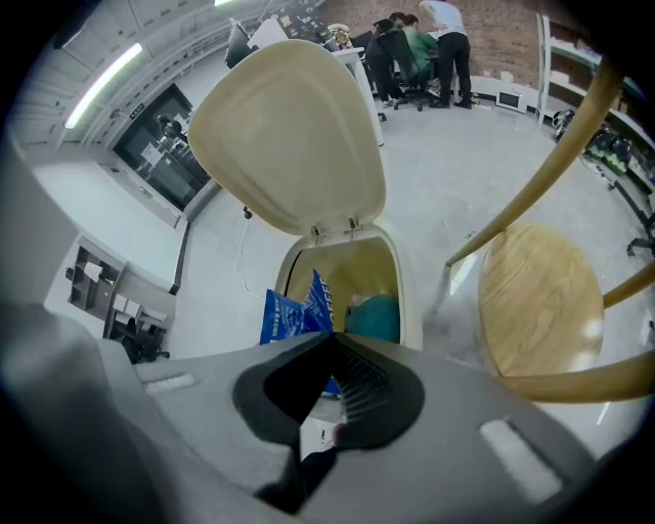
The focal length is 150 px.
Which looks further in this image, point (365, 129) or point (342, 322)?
point (342, 322)

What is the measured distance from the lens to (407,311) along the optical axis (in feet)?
0.53

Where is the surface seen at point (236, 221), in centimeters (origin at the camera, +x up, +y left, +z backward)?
(38.7, 99.3, -145.4)

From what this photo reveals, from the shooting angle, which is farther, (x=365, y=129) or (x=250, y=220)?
(x=250, y=220)

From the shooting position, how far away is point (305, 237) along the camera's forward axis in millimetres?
273

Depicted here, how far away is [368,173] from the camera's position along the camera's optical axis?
0.15m

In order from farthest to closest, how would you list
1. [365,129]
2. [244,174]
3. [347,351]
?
[244,174], [365,129], [347,351]

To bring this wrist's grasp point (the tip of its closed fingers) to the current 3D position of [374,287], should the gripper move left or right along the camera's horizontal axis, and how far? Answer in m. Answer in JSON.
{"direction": "right", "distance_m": 0.147}

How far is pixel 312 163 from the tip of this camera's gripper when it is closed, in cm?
15.5

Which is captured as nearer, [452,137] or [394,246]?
[394,246]

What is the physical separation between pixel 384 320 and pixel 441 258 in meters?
0.36

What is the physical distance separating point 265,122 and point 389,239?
198 millimetres

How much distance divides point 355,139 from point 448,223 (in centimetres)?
67.9

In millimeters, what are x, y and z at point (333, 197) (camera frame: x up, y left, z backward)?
(79, -2, -191)

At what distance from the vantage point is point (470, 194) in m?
0.59

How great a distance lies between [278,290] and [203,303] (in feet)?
4.22

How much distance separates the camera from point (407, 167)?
84.7 cm

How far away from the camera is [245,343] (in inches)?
27.46

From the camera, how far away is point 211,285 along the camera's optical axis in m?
1.10

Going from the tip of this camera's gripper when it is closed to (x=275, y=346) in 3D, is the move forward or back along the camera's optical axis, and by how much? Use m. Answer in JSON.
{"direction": "back", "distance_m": 0.027}

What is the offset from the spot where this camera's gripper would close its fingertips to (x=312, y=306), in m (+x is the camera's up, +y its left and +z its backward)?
(0.012, 0.009, -0.023)

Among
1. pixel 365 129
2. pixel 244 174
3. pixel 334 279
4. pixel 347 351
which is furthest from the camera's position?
pixel 334 279

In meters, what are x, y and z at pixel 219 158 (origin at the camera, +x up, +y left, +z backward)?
(0.107, 0.119, -0.126)

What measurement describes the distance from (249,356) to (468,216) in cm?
84.9

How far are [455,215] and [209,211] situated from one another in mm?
3433

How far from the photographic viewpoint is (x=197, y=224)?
7.850ft

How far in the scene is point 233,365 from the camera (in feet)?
0.18
